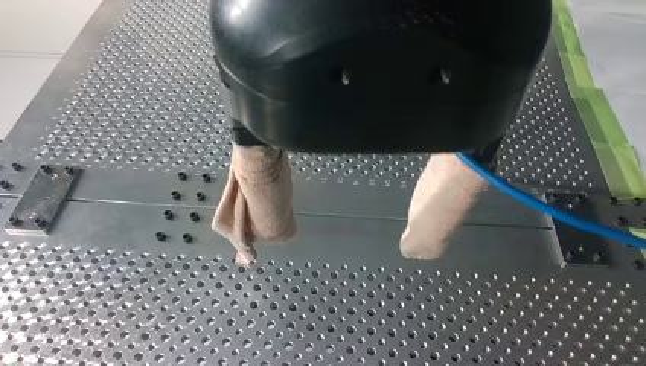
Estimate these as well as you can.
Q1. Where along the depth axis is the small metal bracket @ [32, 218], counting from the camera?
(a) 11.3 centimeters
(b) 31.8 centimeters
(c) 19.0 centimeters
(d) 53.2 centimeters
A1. d

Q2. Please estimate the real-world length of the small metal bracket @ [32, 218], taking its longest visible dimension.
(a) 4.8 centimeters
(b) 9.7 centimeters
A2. b

